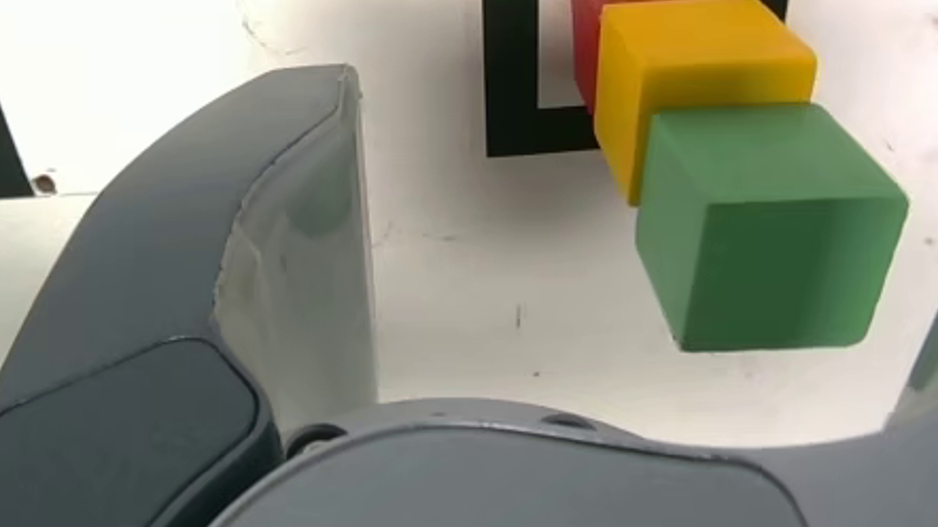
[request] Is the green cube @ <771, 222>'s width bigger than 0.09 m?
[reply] No.
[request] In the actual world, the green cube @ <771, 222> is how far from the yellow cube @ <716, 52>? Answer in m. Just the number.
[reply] 0.048
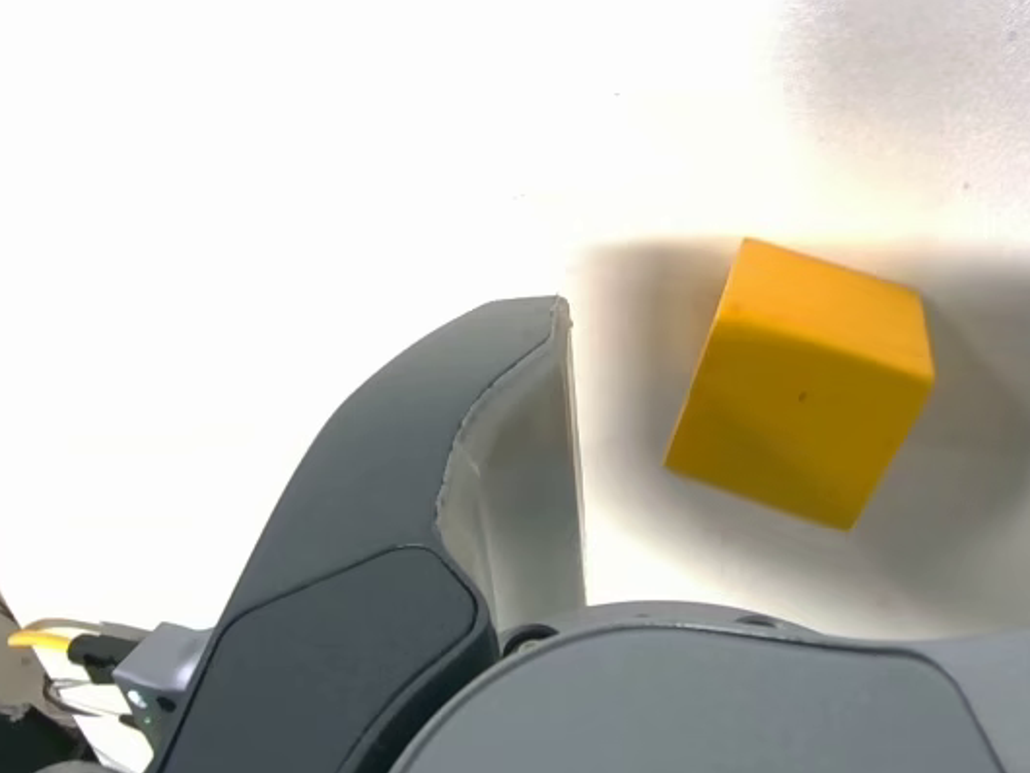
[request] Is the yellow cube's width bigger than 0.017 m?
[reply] Yes.
